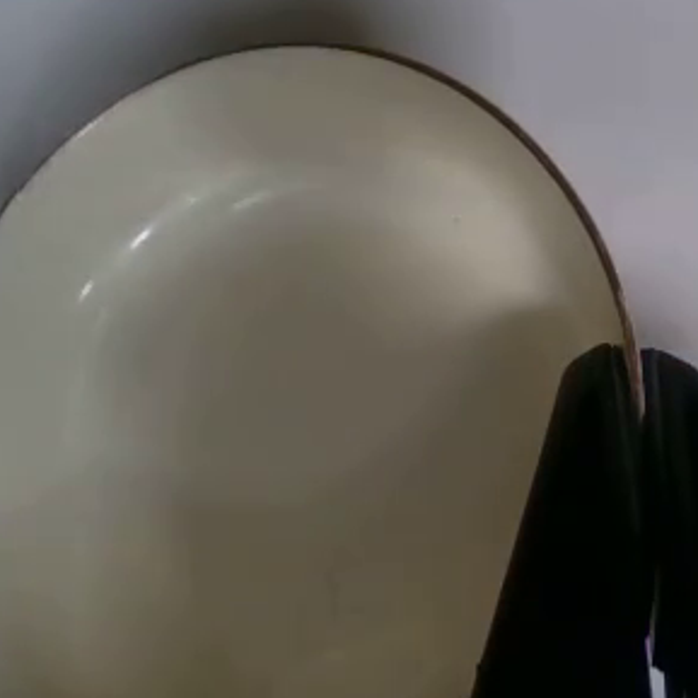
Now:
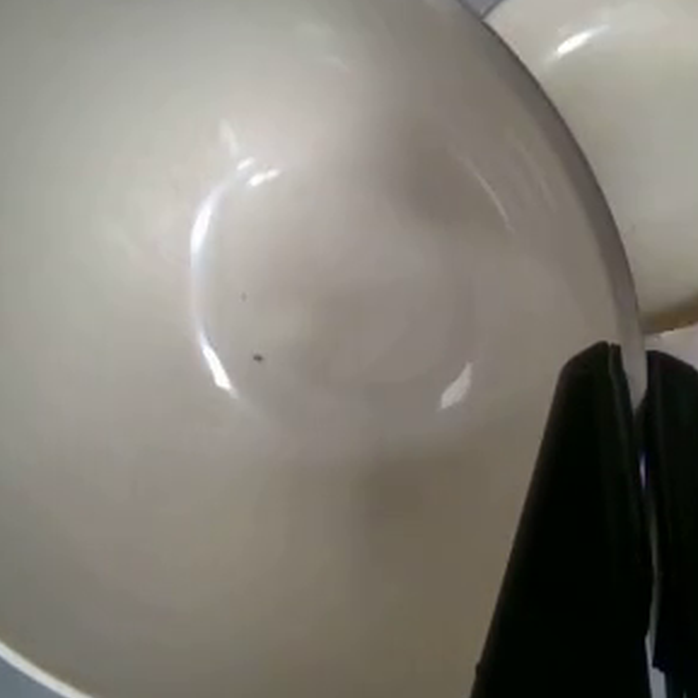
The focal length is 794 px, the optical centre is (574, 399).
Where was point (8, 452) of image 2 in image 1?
out of view
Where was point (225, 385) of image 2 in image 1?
out of view
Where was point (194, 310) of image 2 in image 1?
out of view
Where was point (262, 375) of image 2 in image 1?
out of view
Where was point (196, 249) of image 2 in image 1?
out of view
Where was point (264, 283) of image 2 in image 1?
out of view
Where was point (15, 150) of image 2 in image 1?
out of view
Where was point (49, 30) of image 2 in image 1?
out of view
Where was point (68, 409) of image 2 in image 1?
out of view
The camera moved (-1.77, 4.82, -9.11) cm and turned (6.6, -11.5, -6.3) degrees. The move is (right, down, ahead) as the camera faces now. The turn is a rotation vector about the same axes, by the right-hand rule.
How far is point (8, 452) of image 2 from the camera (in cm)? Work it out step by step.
Same point in image 1: out of view, so can't triangulate
Depth by eye ≈ 17.2 cm
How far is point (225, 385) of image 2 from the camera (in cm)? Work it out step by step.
Same point in image 1: out of view, so can't triangulate
Depth by eye ≈ 19.9 cm
